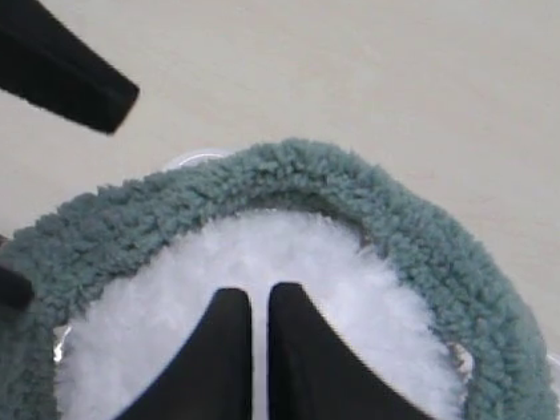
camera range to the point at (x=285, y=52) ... 41 cm
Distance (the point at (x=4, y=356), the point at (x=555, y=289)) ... 29 cm
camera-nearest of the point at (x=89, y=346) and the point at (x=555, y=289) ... the point at (x=89, y=346)
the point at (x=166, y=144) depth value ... 37 cm
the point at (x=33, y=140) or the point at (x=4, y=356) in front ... the point at (x=4, y=356)
